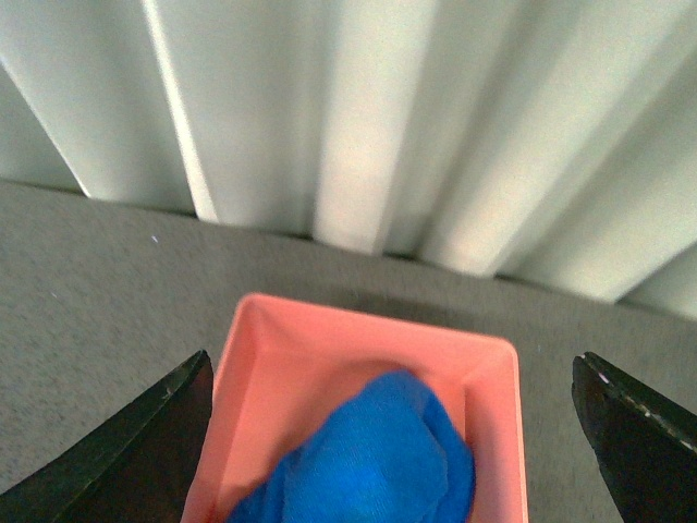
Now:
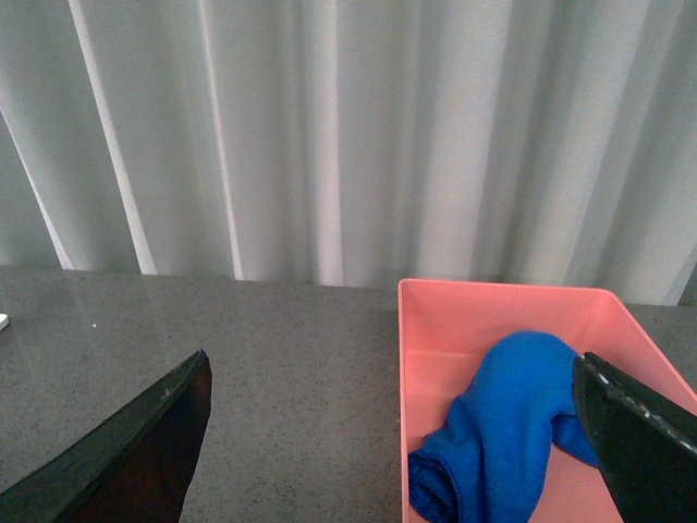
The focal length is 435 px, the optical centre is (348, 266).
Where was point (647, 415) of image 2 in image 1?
on the gripper
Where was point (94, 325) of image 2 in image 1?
out of view
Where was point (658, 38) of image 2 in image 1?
[677, 167]
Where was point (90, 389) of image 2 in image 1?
out of view
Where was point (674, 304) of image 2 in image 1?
hidden
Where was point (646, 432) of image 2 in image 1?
on the gripper
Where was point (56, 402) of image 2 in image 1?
out of view
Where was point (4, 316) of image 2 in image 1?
out of view
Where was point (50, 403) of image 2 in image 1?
out of view
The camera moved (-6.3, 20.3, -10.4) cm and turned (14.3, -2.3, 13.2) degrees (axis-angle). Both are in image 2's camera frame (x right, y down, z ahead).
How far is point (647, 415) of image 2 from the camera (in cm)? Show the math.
In image 1: it moves with the camera, so can't triangulate
Estimated depth ≈ 7.6 cm
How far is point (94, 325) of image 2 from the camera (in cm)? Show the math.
In image 1: out of view, so can't triangulate
Estimated depth ≈ 59.8 cm
